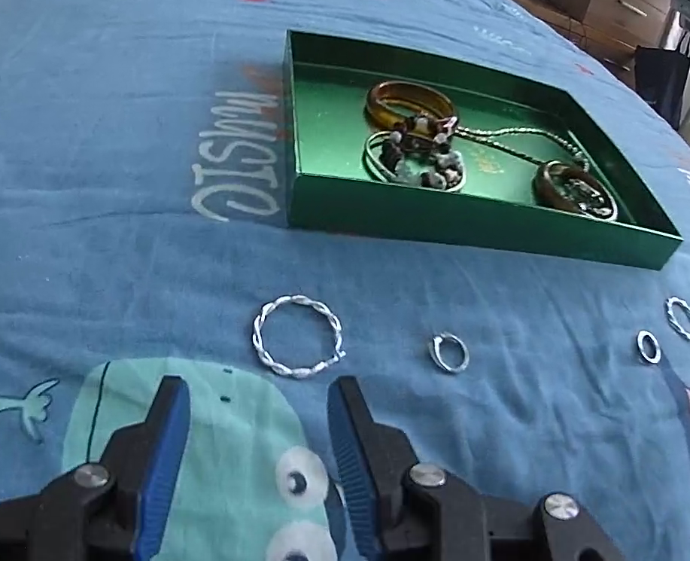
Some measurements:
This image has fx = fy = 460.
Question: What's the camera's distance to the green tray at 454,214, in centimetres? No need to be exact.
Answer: Roughly 25 cm.

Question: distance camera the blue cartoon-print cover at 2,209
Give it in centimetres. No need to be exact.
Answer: 21 cm.

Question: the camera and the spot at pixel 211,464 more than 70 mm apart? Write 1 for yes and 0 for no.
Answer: 1

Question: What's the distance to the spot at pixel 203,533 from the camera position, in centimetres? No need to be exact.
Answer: Roughly 14 cm from the viewpoint.

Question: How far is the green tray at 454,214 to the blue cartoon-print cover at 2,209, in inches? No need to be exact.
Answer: roughly 10 in

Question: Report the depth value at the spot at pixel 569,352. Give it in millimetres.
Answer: I'd say 234 mm.

